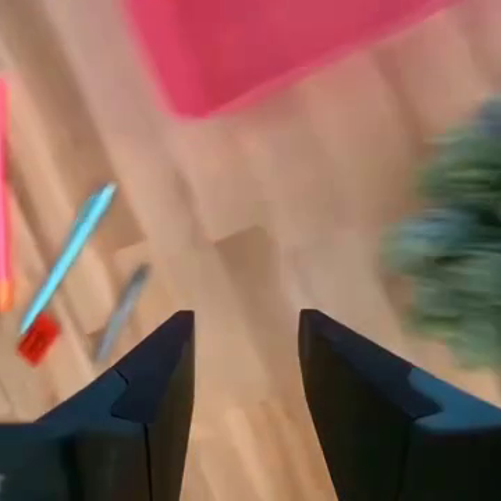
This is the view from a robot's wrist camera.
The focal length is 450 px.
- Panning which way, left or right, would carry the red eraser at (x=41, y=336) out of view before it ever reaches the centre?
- right
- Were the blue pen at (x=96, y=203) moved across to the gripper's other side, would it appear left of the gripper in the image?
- no
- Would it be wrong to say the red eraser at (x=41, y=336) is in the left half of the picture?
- no
